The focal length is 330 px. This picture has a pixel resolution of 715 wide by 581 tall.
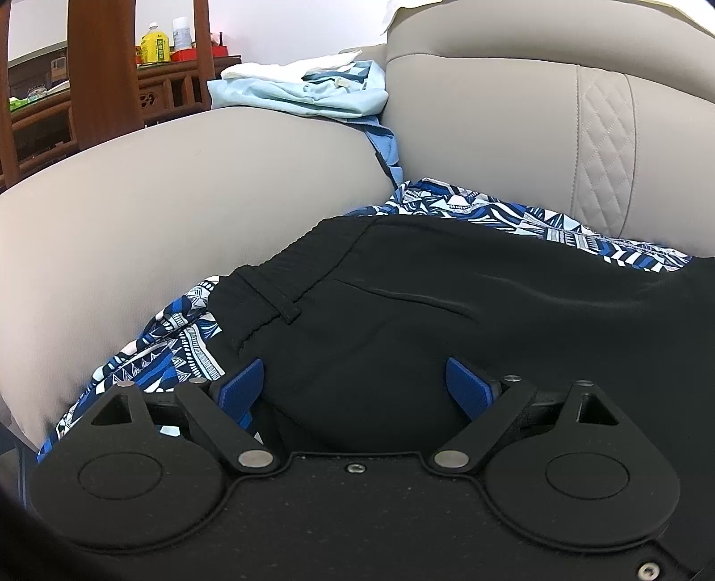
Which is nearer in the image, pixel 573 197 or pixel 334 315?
pixel 334 315

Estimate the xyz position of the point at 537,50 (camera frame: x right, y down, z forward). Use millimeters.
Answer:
(269, -346, 350)

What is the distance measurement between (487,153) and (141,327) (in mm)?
456

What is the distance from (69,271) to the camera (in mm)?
187

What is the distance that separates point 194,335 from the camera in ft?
0.750

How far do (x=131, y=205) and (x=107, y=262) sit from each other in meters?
0.059

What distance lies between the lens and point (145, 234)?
9.39 inches

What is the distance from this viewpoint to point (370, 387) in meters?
0.144

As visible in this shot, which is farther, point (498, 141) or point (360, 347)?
point (498, 141)

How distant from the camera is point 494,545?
0.037 metres

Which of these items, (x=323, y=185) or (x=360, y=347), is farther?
(x=323, y=185)

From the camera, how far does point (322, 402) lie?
0.455 ft

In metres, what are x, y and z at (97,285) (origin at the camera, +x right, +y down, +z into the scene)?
(-0.197, 0.002, 0.200)

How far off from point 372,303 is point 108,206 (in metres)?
0.239

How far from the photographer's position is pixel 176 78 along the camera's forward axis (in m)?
0.808

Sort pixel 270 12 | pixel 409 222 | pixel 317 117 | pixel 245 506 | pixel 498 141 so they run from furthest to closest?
pixel 270 12
pixel 317 117
pixel 498 141
pixel 409 222
pixel 245 506

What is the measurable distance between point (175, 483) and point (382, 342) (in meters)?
0.125

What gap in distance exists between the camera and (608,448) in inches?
2.00

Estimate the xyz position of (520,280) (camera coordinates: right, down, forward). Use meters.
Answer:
(0.098, -0.002, 0.182)

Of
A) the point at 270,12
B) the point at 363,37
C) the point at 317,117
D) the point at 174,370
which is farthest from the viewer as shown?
the point at 270,12

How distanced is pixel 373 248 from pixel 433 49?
44.2 cm

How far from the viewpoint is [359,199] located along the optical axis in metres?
0.419

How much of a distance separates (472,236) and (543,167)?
0.262 metres
